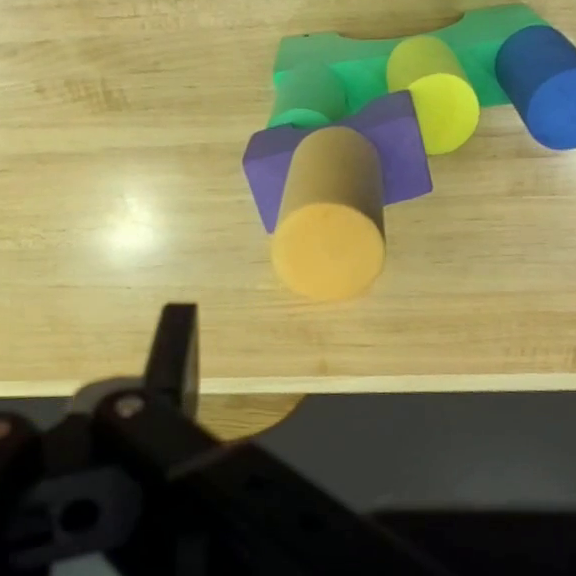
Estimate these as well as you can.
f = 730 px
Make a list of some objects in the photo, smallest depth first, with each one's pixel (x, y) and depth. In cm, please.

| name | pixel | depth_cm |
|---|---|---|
| yellow cylinder block | [328, 238] | 23.6 |
| purple block | [390, 122] | 29.5 |
| yellow cylinder block | [446, 104] | 32.5 |
| green cylinder block | [313, 95] | 35.4 |
| green block | [360, 66] | 39.5 |

